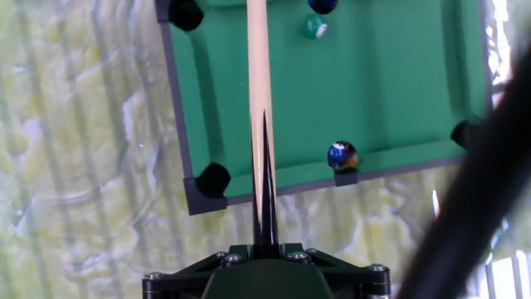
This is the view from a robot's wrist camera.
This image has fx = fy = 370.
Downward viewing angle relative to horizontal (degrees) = 83°
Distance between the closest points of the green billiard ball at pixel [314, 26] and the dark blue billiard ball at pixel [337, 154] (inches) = 4.4 inches
